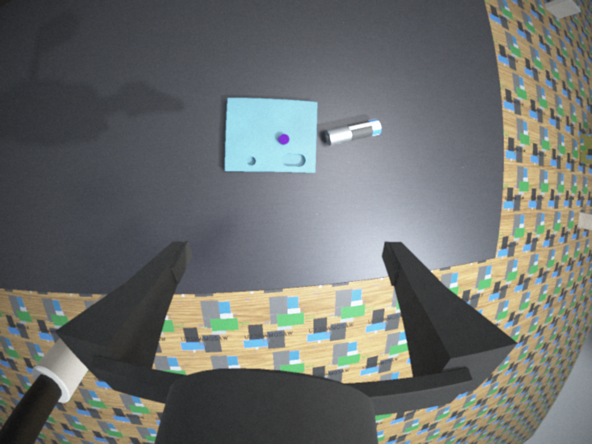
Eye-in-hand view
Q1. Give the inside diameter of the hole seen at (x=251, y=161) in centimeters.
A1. ~1.1 cm.

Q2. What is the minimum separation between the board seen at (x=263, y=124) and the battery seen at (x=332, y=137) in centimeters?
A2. ~1.2 cm.

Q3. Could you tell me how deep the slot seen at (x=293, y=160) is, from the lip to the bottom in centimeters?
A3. ~0.7 cm.

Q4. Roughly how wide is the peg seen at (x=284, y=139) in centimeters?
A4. ~1.3 cm.

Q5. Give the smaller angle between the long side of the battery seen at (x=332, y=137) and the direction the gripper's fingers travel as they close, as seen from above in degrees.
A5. ~15 degrees.

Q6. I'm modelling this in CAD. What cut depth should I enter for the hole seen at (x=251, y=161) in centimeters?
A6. ~0.7 cm.

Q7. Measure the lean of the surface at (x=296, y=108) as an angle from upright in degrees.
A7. ~90 degrees.

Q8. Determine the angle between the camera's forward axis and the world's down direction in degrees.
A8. ~15 degrees.

